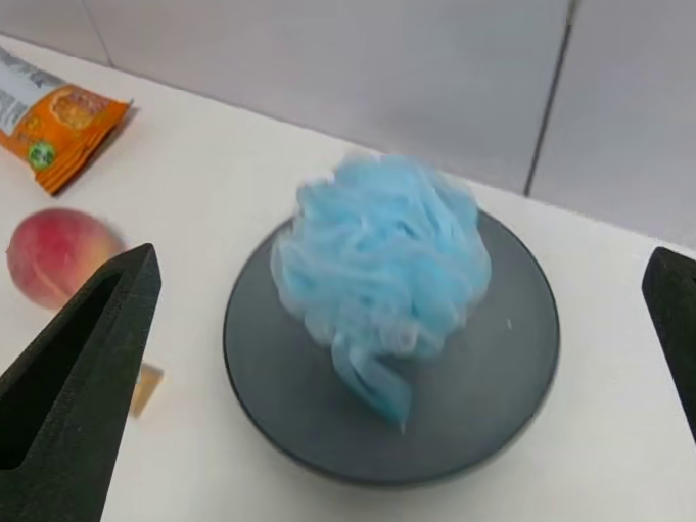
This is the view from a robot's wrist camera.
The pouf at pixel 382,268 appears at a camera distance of 38.3 cm.
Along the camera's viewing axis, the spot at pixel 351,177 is 40.8 cm out.
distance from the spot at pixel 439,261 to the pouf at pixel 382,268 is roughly 3.4 cm
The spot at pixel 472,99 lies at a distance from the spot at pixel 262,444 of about 29.1 cm.
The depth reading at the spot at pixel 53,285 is 45.5 cm.
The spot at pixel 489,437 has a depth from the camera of 42.6 cm.
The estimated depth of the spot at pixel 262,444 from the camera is 44.3 cm.
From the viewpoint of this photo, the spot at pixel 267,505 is 41.7 cm away.
